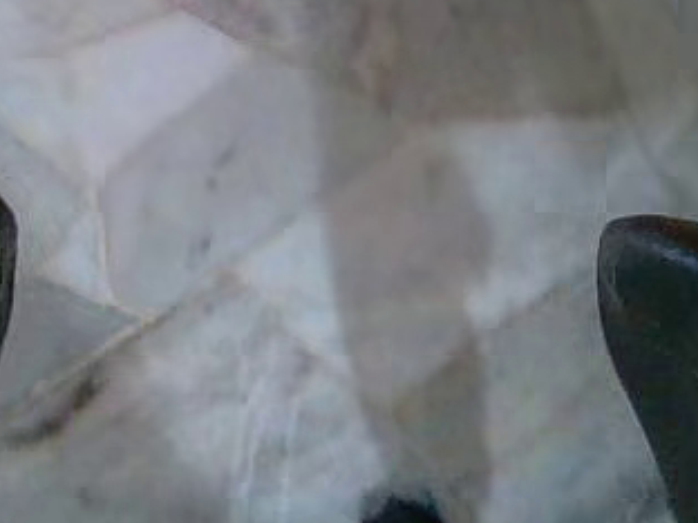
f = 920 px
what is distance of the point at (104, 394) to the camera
about 666 mm
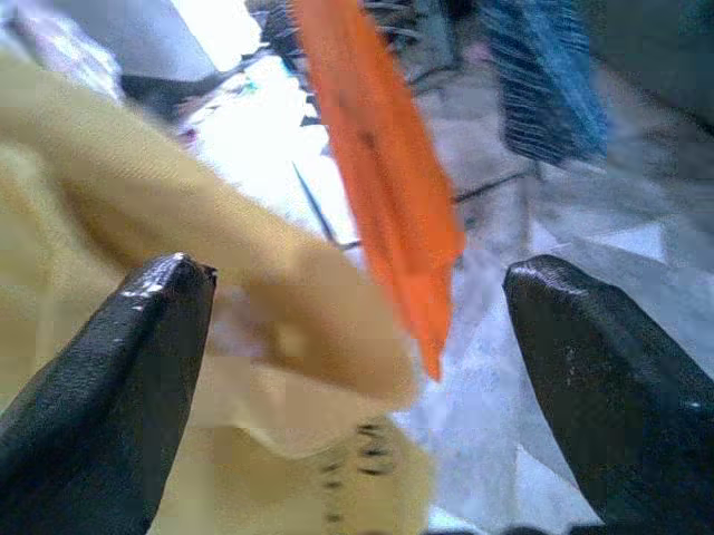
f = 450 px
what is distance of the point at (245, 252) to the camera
about 125 mm
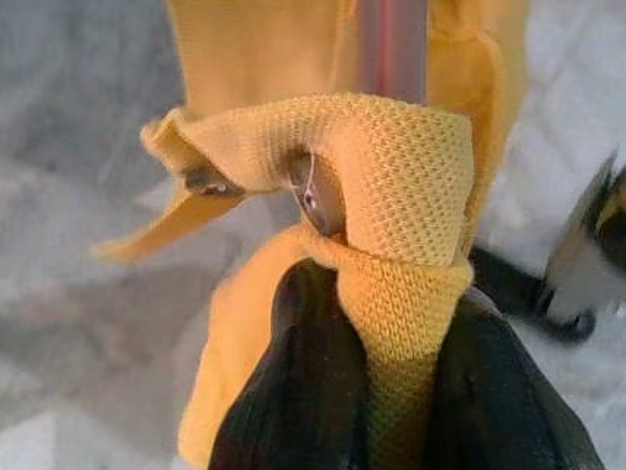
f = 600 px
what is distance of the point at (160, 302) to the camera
about 702 mm
